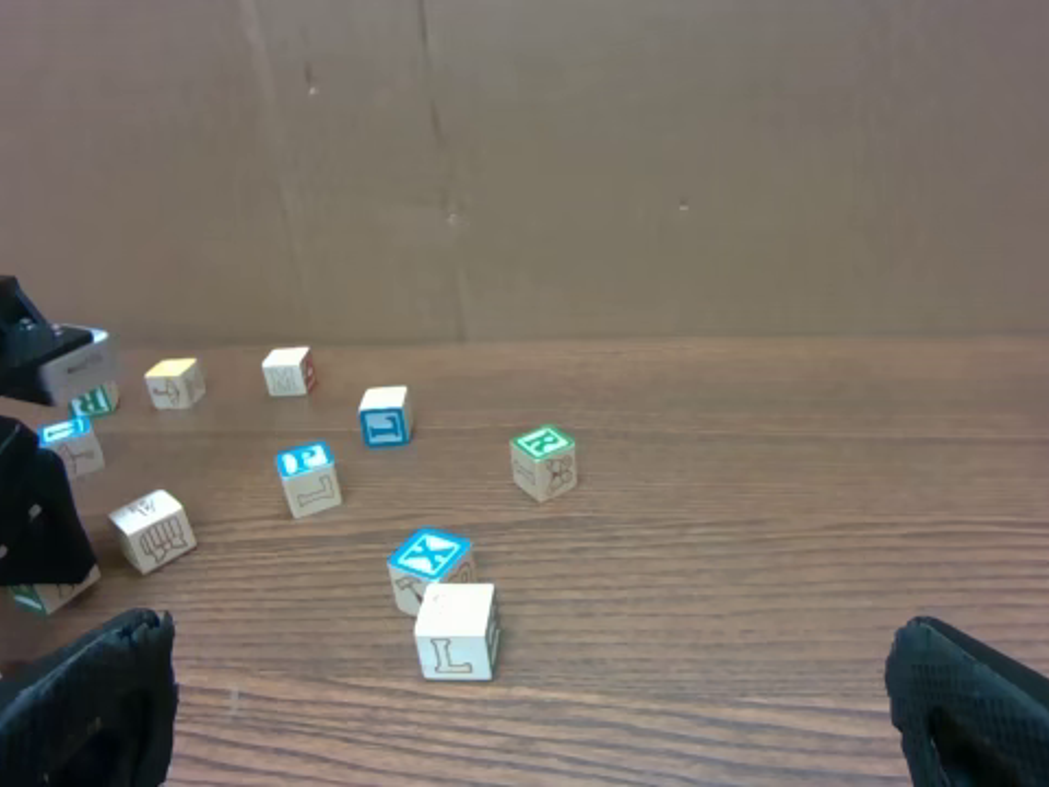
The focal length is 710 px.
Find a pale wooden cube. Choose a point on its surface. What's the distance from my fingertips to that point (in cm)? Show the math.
Where the fingertips would meet: at (549, 650), depth ≈ 9.5 cm
Pale wooden cube: at (457, 621), depth ≈ 29.9 cm
Forward = object depth − fingertip depth = 29.9 − 9.5 = 20.4 cm
Right of the fingertips ≈ -3.9 cm
Down from the fingertips ≈ 6.3 cm
Total distance = √(forward² + right² + down²) = √(20.4² + (-3.9)² + 6.3²) = 21.7 cm
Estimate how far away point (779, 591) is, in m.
0.342
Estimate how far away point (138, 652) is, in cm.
8.3
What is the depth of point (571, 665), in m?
0.311
